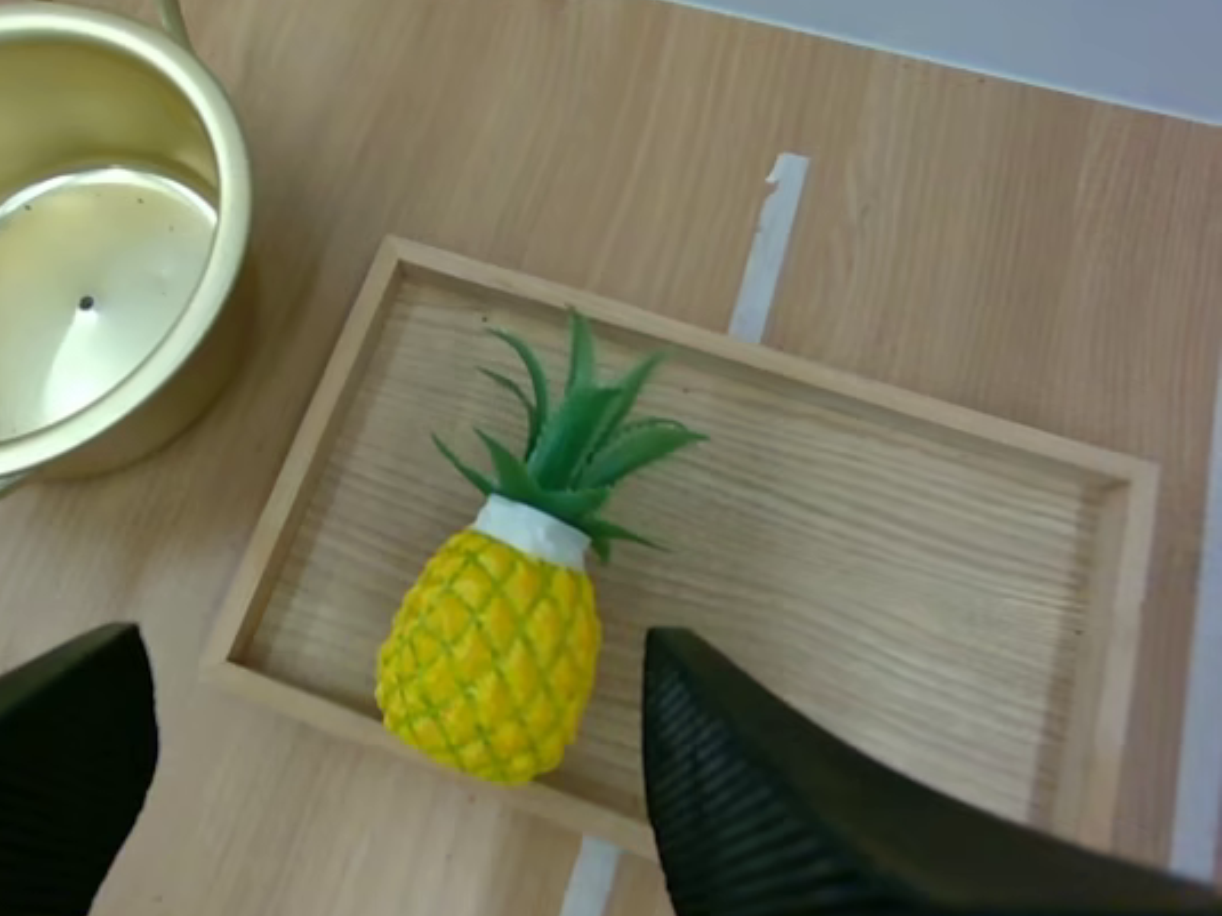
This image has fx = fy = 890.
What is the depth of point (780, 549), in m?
0.285
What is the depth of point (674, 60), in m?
0.356
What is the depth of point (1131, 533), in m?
0.265
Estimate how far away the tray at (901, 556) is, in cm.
26.4
